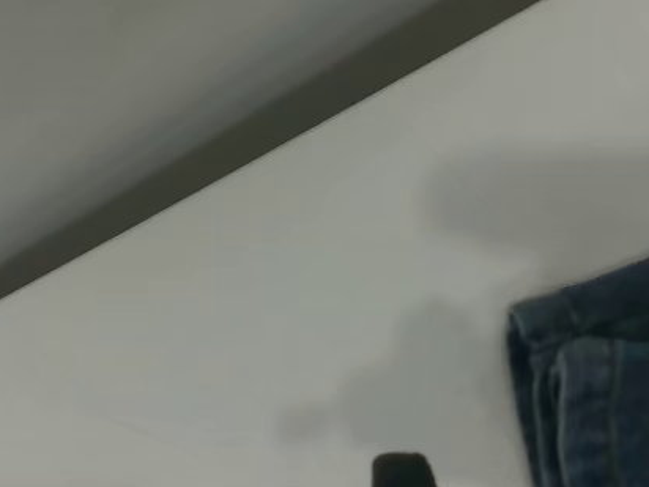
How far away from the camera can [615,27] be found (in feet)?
0.902

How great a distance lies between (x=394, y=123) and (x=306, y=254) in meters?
0.047

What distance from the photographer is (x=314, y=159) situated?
11.76 inches

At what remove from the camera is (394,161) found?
0.950ft

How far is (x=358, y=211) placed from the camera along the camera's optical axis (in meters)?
0.290

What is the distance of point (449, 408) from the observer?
0.270 meters

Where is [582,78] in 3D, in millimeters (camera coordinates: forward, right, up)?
(275, 72, 46)

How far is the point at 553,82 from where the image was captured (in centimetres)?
27.8

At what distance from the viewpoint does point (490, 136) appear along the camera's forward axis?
0.281 meters

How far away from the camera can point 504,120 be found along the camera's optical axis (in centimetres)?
28.1

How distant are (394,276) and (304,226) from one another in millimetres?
33

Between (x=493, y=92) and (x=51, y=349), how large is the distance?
0.536ft

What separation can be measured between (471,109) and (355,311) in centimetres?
6.8

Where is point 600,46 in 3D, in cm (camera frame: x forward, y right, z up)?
(27.5, 7.7, 5.5)

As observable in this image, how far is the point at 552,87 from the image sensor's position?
0.912 feet

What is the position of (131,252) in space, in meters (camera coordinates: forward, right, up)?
(0.314, -0.063, -0.003)
